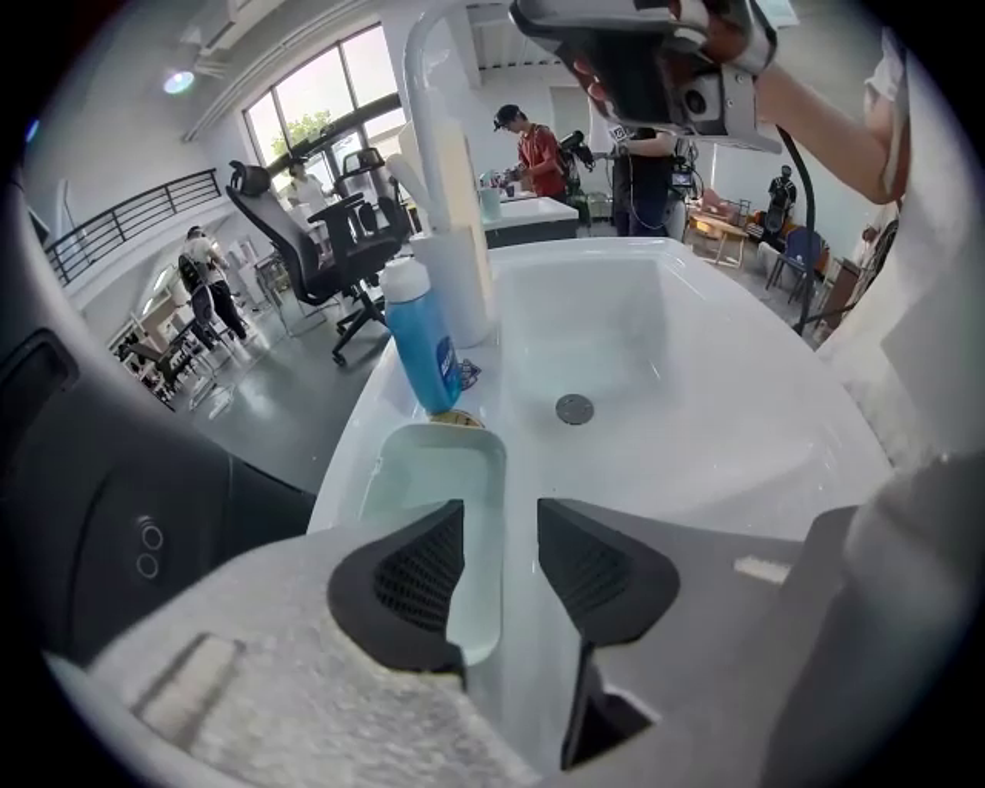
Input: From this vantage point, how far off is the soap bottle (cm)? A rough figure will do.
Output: 13
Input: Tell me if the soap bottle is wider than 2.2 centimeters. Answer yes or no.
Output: yes
